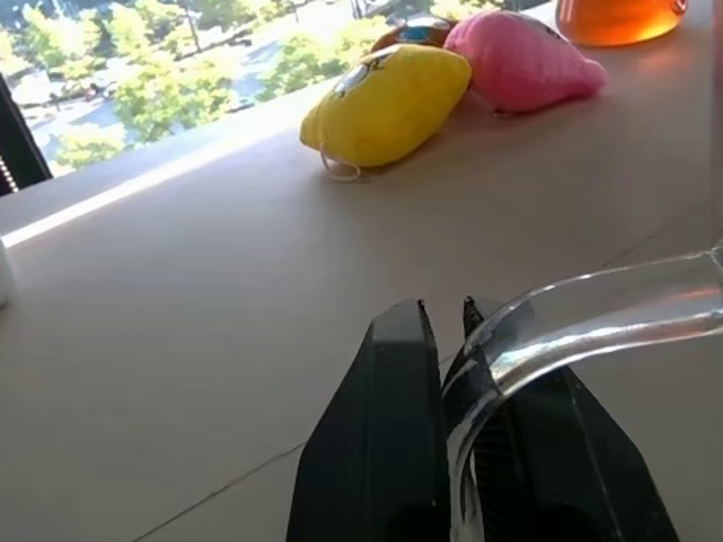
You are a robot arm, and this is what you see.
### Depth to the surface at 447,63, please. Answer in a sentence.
From where the picture was taken, the surface at 447,63 is about 36.0 cm away.

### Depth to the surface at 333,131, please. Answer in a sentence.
From where the picture was taken, the surface at 333,131 is about 36.0 cm away.

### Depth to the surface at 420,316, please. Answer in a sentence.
From where the picture was taken, the surface at 420,316 is about 8.4 cm away.

